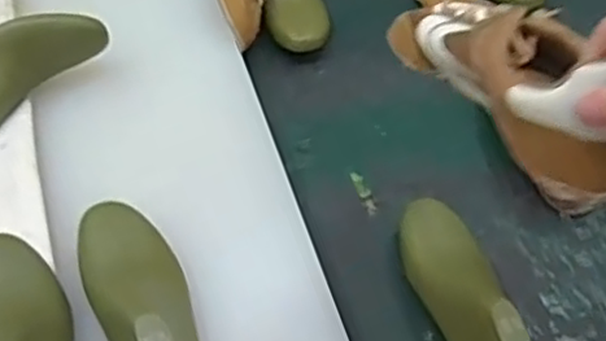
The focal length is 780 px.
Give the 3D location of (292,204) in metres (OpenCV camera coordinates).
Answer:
(-0.010, 0.032, 0.731)

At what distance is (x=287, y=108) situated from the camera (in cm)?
88.3

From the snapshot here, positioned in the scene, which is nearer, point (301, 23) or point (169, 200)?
point (169, 200)

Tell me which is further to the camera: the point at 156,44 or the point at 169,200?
the point at 156,44

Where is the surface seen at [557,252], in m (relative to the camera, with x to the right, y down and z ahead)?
(0.251, 0.081, 0.767)

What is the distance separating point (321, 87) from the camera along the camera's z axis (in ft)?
2.97

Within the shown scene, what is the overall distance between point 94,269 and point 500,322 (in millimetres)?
331

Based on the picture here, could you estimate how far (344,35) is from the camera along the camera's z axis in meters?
0.96

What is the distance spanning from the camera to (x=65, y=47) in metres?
0.78

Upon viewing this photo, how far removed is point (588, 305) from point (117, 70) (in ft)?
1.79

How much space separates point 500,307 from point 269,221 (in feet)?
0.74

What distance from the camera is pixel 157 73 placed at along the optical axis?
0.87 meters

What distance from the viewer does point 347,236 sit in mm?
761

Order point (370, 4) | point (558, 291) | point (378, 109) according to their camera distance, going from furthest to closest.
point (370, 4) → point (378, 109) → point (558, 291)

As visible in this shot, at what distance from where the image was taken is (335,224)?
77.1 centimetres

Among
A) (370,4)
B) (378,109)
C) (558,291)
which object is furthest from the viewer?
(370,4)

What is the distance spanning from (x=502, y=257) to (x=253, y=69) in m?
0.37

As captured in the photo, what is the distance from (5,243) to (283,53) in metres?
0.42

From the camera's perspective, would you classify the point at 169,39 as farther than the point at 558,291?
Yes

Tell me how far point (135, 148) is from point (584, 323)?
0.47 meters

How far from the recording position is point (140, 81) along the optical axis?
0.86 m

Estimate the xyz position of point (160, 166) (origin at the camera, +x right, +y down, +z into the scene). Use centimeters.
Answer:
(-14.2, -0.4, 77.2)

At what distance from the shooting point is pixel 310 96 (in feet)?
2.94
